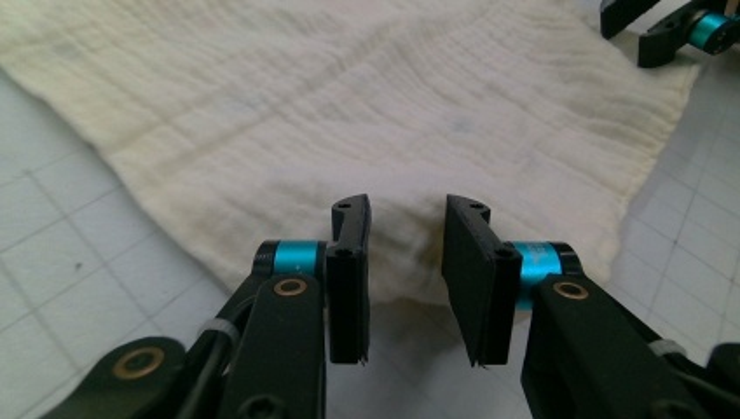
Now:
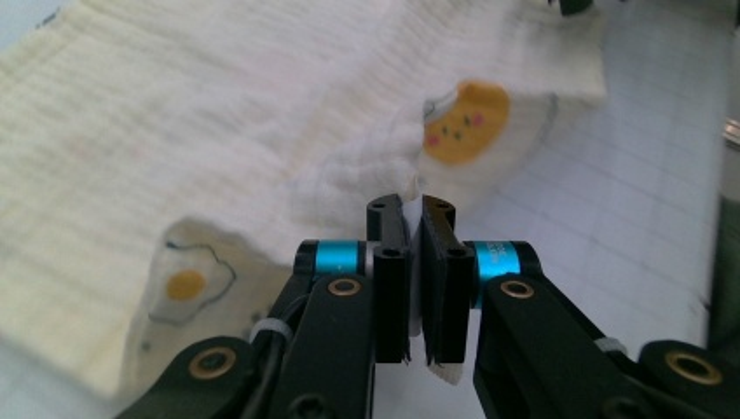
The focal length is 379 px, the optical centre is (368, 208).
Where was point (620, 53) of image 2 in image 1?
[700, 90]
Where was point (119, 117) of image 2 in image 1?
[212, 28]
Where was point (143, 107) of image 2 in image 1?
[236, 26]
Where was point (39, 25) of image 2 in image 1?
out of view
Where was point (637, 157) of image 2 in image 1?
[720, 179]
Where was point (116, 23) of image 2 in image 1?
out of view
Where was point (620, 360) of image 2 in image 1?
on the gripper
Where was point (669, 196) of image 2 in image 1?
out of view
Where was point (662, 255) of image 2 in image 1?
out of view
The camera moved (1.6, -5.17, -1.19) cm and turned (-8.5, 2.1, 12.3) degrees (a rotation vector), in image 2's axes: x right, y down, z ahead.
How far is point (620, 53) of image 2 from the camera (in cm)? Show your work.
Same point in image 1: (700, 90)
Lens distortion: small
Without the rotation = (700, 90) rotated by (8.5, -2.1, -12.3) degrees = (660, -42)
Parallax in y = -42 − 53 = -95 px
Pixels from centre = -42 − 208 = -250 px
Depth = (focal length × move down − pixels from centre × move ahead) ÷ parallax = (379 × (-5.17) − (-250) × (-1.19)) ÷ (-95) = (-1959.43 − 297.5) ÷ (-95) = -2256.93 ÷ (-95) = 23.8 cm
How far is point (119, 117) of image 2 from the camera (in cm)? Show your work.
Same point in image 1: (212, 28)
Lens distortion: small
Without the rotation = (212, 28) rotated by (8.5, -2.1, -12.3) degrees = (137, -6)
Parallax in y = -6 − 117 = -123 px
Pixels from centre = -6 − 208 = -214 px
Depth = (focal length × move down − pixels from centre × move ahead) ÷ parallax = (379 × (-5.17) − (-214) × (-1.19)) ÷ (-123) = (-1959.43 − 254.66) ÷ (-123) = -2214.09 ÷ (-123) = 18.0 cm
